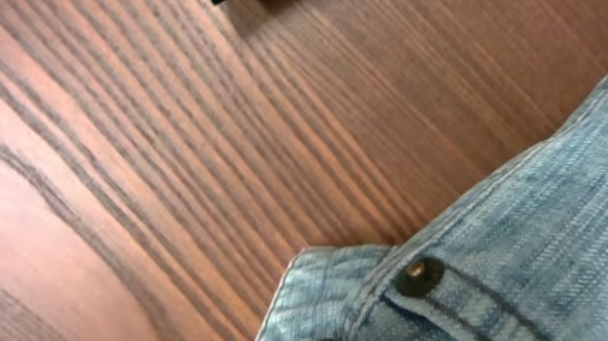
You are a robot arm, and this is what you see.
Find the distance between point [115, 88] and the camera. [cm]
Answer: 19.4 centimeters.
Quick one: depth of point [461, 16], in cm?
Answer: 18.2 centimeters.
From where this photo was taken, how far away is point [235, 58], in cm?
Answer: 19.0 centimeters.
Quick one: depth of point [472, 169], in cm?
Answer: 18.7 centimeters.
